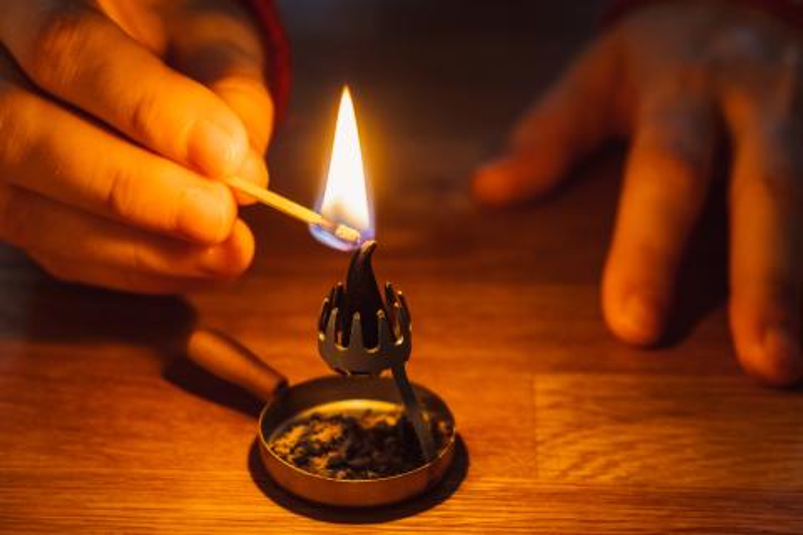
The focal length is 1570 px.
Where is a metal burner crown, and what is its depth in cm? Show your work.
Position in the image: (355, 345)
Edges: (318, 338), (410, 333)
Apparent size = sqrt((410 - 318)^2 + (338 - 333)^2) = 92 px
Actual size ≈ 2.1 cm
Distance from the camera = focal length * actual size / apparent size = 1570 * 2.1 / 92 = 35.8 cm
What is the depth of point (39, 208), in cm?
42.4
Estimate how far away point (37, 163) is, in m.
0.406
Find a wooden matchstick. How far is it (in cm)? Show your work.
Position in the image: (293, 209)
Edges: (228, 179), (360, 239)
Apparent size = sqrt((360 - 228)^2 + (239 - 179)^2) = 145 px
Actual size ≈ 3.4 cm
Distance from the camera = focal length * actual size / apparent size = 1570 * 3.4 / 145 = 36.8 cm
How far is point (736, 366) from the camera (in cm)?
43.0
